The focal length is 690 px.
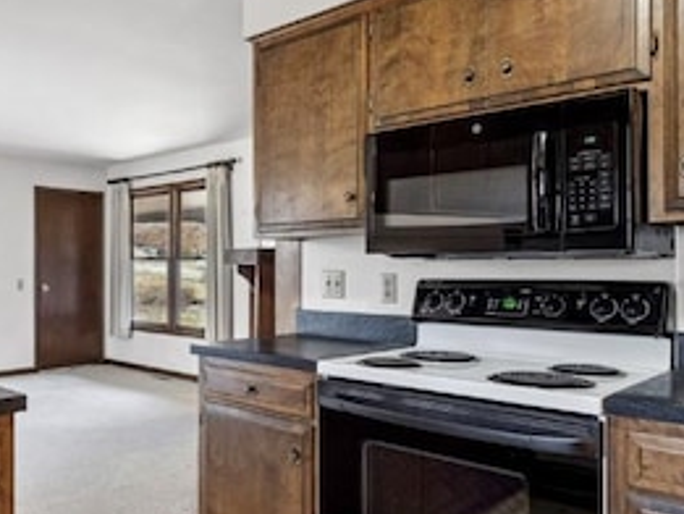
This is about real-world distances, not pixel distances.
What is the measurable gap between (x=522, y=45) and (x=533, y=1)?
0.12 metres

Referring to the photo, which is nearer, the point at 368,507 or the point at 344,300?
the point at 368,507

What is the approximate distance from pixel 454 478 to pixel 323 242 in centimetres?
128

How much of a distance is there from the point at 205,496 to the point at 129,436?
88.8 inches

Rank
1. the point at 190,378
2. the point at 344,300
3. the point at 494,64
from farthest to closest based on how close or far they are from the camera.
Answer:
the point at 190,378 → the point at 344,300 → the point at 494,64

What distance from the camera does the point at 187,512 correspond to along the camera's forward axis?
3262 mm

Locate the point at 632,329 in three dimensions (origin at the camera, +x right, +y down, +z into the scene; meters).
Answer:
(0.78, 0.21, 2.15)

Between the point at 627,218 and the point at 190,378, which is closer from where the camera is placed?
the point at 627,218

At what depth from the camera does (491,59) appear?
221cm

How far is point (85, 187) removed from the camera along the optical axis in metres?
7.21

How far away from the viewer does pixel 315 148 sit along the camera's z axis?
8.48 feet

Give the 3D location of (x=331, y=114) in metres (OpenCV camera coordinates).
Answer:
(-0.06, -0.51, 2.54)

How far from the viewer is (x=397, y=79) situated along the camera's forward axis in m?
2.39

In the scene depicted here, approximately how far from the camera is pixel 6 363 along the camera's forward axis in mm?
6384

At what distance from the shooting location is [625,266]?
2.28 m

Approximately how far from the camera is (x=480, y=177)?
2.21 metres

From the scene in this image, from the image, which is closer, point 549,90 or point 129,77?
point 549,90

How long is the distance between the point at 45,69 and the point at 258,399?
2670 mm

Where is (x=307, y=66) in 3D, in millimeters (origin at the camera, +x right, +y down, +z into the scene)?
(-154, -709, 2611)

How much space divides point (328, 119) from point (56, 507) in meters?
2.31

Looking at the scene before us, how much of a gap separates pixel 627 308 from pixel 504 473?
0.67 meters

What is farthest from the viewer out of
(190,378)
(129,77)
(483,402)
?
(190,378)

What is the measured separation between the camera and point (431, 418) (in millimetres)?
1895
